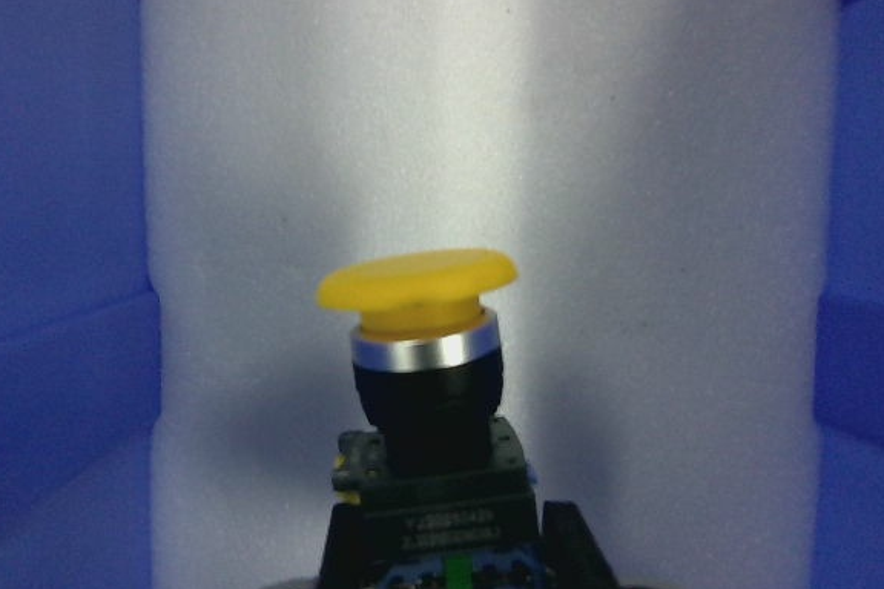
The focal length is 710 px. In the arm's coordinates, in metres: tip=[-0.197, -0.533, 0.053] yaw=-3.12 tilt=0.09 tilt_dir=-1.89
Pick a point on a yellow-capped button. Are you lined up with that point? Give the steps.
Yellow-capped button: pixel (410, 296)
Going straight down, the gripper lands at: (440, 491)
Error right in the image ≈ -0.010 m
Error up in the image ≈ 0.057 m
Image right, in the arm's axes = (cos(yaw), sin(yaw)) = (cos(-3.12), sin(-3.12)) = (-1.000, -0.022)
Image up, in the arm's axes = (-sin(yaw), cos(yaw)) = (0.022, -1.000)
Move = error right × image right + error up × image up = -0.010 × (-1.000, -0.022) + 0.057 × (0.022, -1.000) = (0.011, -0.057) m
New position = tip + move = (-0.197, -0.533) + (0.011, -0.057) = (-0.186, -0.590) m
Length of the move = √(0.011² + (-0.057)²) = 0.058 m
Lined up (within 0.02 m)? 0.058 ≥ 0.02, so no
